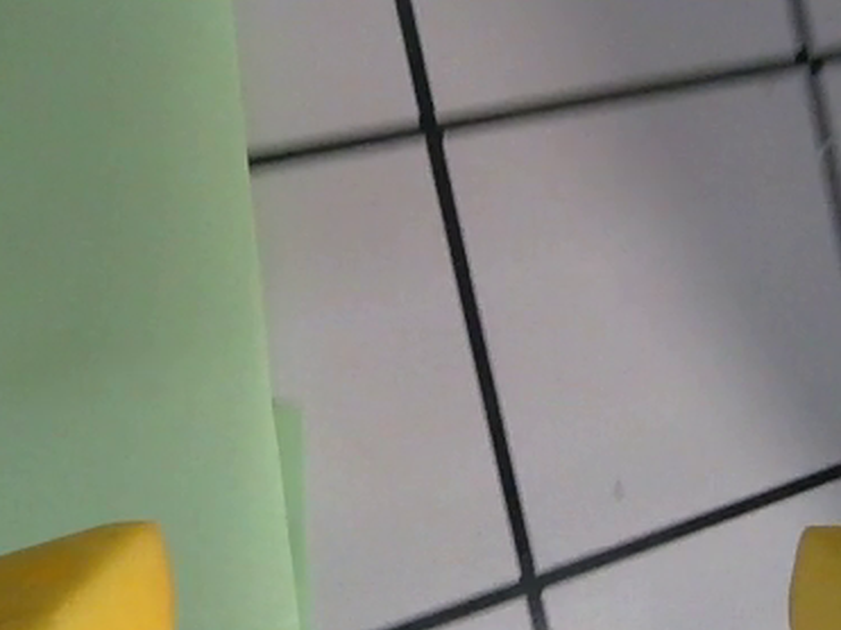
Estimate how far from the lens the green paper @ <7, 352> is.
The green paper @ <7, 352> sits about 16.4 centimetres away.
With a tolerance of 5 centimetres, is the gripper pointed at the green paper @ <7, 352>? Answer yes or no.
no
